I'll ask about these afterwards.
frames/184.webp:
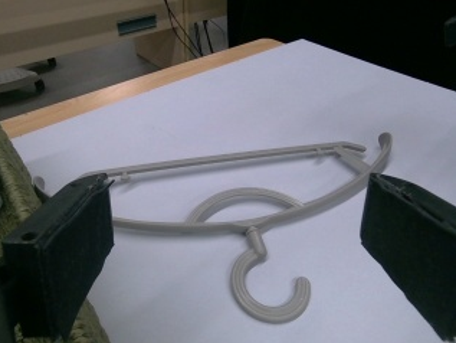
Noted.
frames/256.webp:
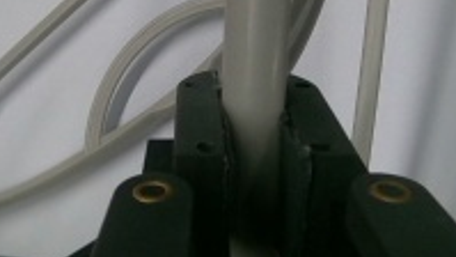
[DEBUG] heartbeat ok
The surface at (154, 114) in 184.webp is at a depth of 44.8 cm.
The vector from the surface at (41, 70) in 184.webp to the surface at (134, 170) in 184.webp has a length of 195.0 cm.
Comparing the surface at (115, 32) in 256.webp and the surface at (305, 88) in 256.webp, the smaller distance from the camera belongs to the surface at (305, 88) in 256.webp.
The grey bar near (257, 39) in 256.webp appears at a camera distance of 8.9 cm.
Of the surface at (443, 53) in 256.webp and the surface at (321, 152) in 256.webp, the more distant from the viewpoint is the surface at (443, 53) in 256.webp.
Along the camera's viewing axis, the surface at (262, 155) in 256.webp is 9.3 cm out.
